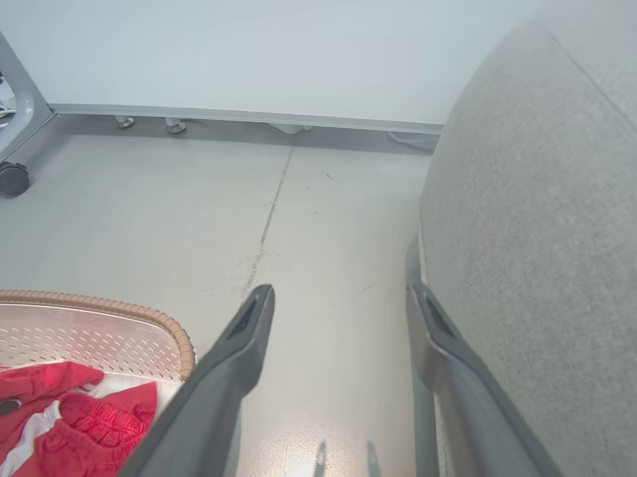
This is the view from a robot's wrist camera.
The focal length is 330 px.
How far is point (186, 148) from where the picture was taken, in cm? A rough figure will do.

65 cm.

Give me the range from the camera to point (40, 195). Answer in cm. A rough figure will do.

57 cm.

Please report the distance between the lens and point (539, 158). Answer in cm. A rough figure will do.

17 cm.

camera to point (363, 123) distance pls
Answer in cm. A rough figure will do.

59 cm.

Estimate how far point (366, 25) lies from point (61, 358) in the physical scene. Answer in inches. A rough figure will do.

22 in.

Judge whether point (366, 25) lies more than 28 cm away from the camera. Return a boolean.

True

